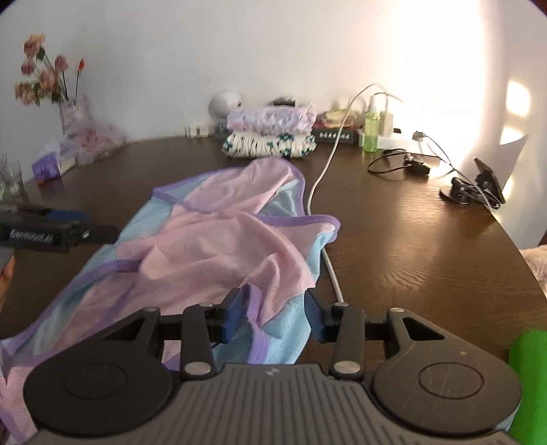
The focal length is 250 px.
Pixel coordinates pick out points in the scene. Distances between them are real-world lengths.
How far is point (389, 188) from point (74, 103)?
107.4cm

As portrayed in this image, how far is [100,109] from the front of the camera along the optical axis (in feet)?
2.42

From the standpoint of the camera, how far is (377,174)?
41.1 centimetres

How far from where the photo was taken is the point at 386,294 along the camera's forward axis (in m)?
0.20

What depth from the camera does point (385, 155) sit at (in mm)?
481

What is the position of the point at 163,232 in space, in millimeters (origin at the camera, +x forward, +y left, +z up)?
(267, 123, 0)

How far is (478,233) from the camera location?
0.847 feet

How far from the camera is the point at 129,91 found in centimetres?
68.6

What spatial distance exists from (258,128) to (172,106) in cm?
44.8

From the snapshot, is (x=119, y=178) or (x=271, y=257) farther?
(x=119, y=178)

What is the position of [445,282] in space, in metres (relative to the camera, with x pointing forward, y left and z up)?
(0.200, -0.162, -0.047)

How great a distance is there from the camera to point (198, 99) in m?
0.68

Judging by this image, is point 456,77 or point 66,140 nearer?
point 456,77

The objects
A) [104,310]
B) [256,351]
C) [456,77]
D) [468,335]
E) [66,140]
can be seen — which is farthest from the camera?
[66,140]

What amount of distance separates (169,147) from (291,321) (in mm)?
634

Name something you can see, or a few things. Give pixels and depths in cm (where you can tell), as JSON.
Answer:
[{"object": "green bottle", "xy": [371, 132], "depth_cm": 50.1}, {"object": "white cable", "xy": [328, 165]}, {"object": "phone stand", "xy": [479, 185], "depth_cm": 31.4}, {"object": "dark wooden table", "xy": [427, 246], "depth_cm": 24.5}]

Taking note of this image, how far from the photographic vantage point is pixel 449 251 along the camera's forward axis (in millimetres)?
236

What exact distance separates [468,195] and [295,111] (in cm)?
32.8
